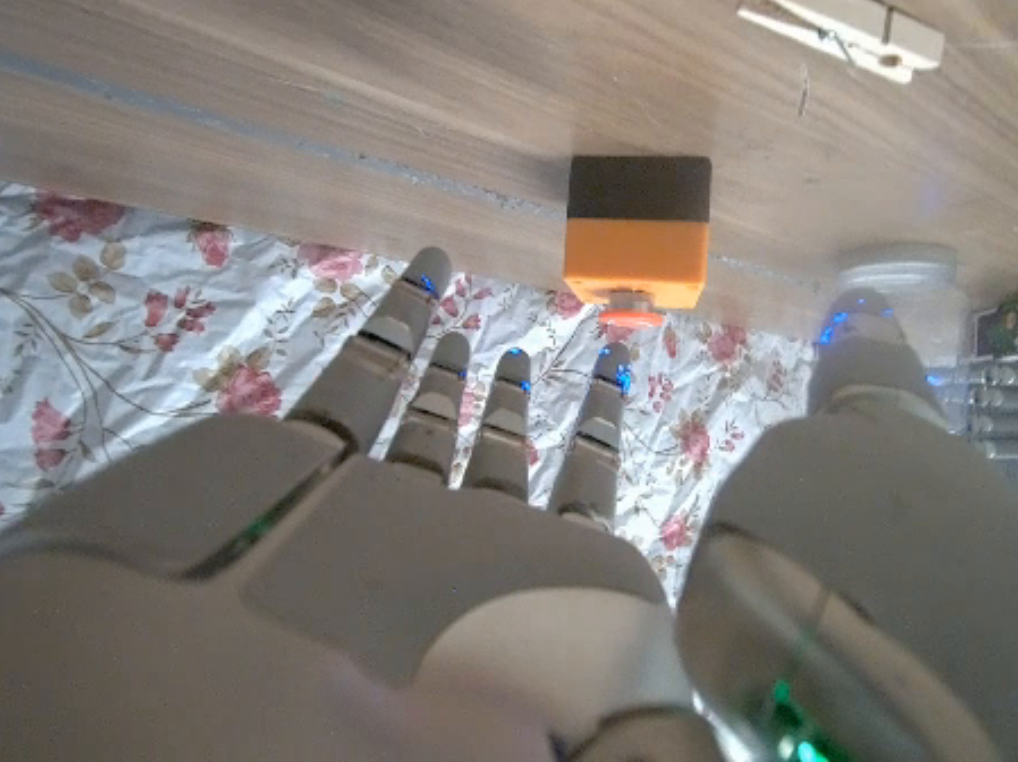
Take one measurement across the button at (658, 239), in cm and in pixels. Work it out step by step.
Actual span ≈ 7.5 cm
Endpoints: (566, 236), (709, 241)
Span in pixels = √((709 − 566)² + (241 − 236)²) = 143 px
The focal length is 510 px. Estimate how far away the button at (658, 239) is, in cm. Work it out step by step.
Depth = focal length × actual span / span in pixels = 510 × 7.5 / 143 = 26.7 cm
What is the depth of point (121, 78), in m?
0.24
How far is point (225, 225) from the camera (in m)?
0.49
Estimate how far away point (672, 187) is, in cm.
26.5
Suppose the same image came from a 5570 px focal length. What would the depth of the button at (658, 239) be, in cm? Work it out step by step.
Depth = focal length × actual span / span in pixels = 5570 × 7.5 / 143 = 292.1 cm
